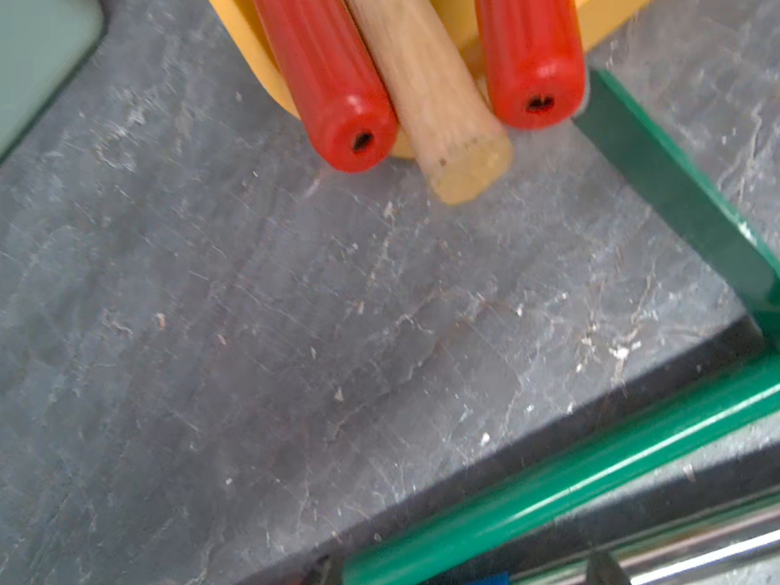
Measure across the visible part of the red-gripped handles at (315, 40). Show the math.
True span ≈ 2.5 cm
Edge pixels: (275, 59), (355, 23)
Apparent span = √((355 − 275)² + (59 − 23)²) = 88 px
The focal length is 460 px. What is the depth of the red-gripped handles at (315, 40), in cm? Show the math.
Distance from the camera = focal length × true span / apparent span = 460 × 2.5 / 88 = 13.1 cm
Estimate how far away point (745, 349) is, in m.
0.20
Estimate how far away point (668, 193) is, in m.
0.17
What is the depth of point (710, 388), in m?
0.18
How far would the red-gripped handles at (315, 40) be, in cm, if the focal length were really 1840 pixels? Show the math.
Distance from the camera = focal length × true span / apparent span = 1840 × 2.5 / 88 = 52.3 cm
